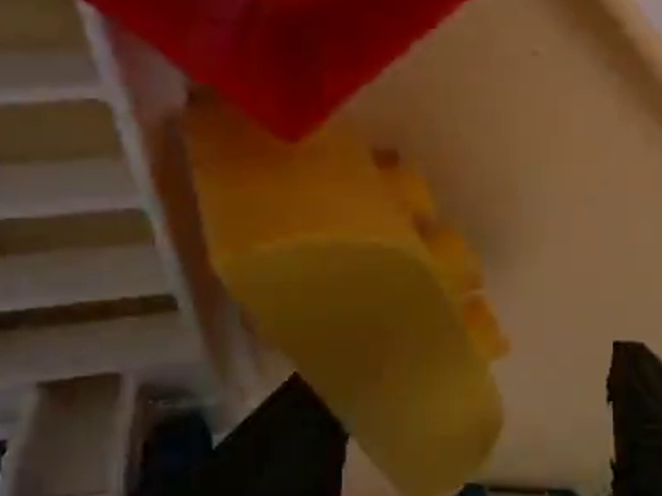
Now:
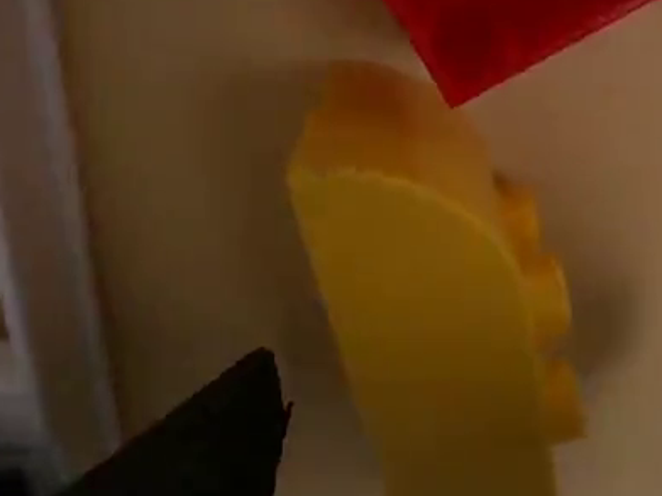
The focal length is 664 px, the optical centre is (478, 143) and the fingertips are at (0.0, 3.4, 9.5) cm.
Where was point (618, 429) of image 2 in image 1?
[534, 311]
